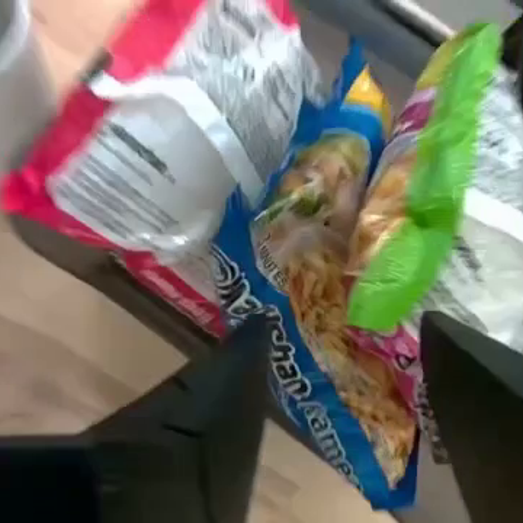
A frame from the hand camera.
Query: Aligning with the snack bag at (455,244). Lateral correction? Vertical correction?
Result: 2.5 cm right, 1.8 cm up.
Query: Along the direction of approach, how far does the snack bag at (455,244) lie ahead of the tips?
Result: 1.3 cm.
